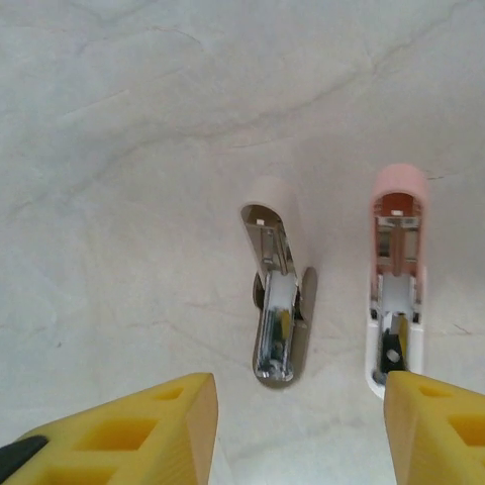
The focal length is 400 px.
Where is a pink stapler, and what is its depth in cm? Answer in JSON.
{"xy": [399, 199], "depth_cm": 14.6}
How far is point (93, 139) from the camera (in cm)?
27.5
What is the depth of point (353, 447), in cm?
19.9
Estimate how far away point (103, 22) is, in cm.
29.0
